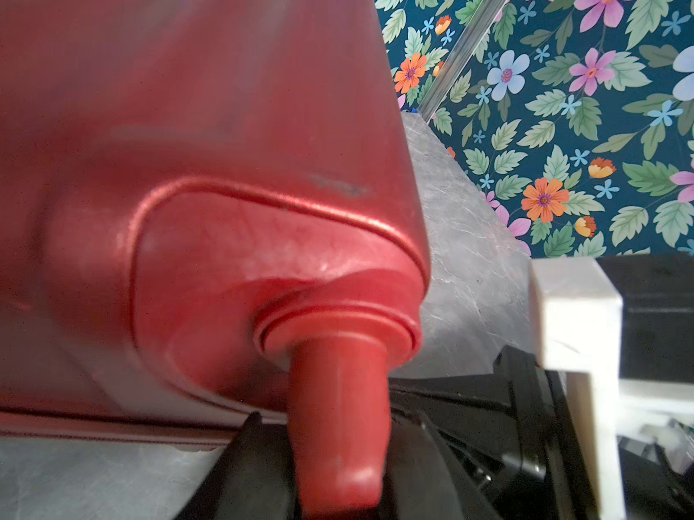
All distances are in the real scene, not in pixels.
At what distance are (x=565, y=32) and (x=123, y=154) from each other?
77.0 cm

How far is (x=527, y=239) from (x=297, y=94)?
730 mm

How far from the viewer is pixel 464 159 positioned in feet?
2.427

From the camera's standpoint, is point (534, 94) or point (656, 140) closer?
point (656, 140)

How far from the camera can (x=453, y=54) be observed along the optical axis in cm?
68.9

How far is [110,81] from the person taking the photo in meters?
0.057

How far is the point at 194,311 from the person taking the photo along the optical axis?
0.199 ft

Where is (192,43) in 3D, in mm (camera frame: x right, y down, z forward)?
(-36, -48, 67)

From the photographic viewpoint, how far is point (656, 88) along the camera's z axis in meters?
0.481

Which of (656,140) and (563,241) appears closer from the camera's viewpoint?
(656,140)

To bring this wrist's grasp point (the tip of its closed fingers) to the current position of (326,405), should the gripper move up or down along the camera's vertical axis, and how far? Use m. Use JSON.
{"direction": "up", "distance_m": 0.024}

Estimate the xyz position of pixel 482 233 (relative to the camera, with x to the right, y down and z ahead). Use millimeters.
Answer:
(271, -49, 583)

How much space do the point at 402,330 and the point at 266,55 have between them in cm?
7.1

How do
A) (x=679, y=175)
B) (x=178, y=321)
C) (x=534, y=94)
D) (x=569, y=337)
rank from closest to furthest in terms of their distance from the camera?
(x=178, y=321)
(x=569, y=337)
(x=679, y=175)
(x=534, y=94)

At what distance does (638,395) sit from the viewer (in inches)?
3.64

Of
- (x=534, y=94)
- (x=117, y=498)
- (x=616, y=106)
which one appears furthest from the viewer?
(x=534, y=94)

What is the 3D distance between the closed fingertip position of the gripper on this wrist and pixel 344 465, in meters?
0.042

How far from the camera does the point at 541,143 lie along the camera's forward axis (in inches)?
23.98

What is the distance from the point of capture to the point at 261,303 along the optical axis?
0.061 metres

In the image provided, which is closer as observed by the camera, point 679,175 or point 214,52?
point 214,52

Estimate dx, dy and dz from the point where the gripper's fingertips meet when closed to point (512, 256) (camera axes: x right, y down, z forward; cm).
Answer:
(33.0, -5.7, 48.4)

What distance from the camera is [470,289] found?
1.571 ft

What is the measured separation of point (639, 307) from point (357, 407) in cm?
8.6

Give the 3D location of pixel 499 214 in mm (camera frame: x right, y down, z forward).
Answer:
(345, -96, 663)

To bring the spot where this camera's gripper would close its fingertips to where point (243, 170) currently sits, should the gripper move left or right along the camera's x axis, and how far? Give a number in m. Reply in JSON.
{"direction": "left", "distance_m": 0.016}

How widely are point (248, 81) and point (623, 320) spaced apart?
0.386 ft

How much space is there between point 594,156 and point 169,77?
2.352ft
